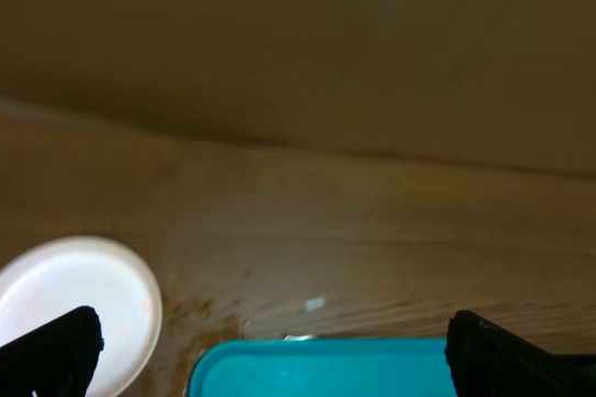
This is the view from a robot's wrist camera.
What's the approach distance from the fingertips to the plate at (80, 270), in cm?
27.1 centimeters
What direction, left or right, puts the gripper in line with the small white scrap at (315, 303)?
right
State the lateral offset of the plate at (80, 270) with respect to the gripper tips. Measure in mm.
left: 231 millimeters
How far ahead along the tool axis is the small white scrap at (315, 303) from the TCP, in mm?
292 millimeters
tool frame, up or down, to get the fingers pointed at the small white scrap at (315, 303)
down
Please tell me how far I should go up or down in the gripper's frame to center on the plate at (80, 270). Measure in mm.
down: 189 millimeters
